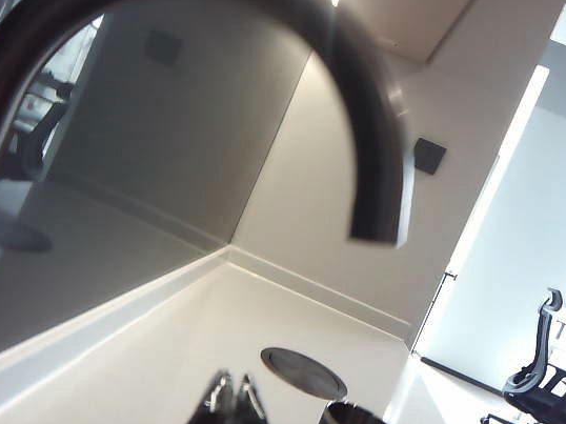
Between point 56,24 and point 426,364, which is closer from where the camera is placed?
point 56,24

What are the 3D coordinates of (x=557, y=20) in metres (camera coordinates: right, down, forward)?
(0.780, -0.546, 1.352)

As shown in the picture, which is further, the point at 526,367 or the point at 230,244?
the point at 526,367

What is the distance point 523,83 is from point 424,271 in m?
0.611

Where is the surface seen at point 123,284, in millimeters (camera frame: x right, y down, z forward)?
(-246, 112, 740)

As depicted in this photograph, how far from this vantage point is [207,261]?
4.017 ft

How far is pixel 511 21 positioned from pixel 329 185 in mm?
697

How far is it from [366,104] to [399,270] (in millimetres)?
1285

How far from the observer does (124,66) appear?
0.489 meters

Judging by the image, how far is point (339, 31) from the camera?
19.6 cm

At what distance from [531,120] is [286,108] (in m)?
3.462

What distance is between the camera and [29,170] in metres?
0.415

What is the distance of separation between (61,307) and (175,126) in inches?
11.15

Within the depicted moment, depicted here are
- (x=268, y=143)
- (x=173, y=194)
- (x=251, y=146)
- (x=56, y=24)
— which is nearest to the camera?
(x=56, y=24)

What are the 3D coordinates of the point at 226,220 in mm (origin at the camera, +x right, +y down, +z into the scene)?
(-153, 23, 1294)

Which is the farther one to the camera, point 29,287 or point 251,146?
point 251,146

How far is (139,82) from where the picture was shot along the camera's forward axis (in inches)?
21.00

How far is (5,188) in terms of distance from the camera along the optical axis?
0.392 m

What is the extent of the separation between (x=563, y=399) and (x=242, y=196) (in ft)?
9.123

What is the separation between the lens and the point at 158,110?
2.003ft

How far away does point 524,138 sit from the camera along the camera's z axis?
4139mm

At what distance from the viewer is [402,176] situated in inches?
7.79

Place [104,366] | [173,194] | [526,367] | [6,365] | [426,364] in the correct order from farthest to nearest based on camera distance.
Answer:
[426,364] > [526,367] > [173,194] > [104,366] > [6,365]
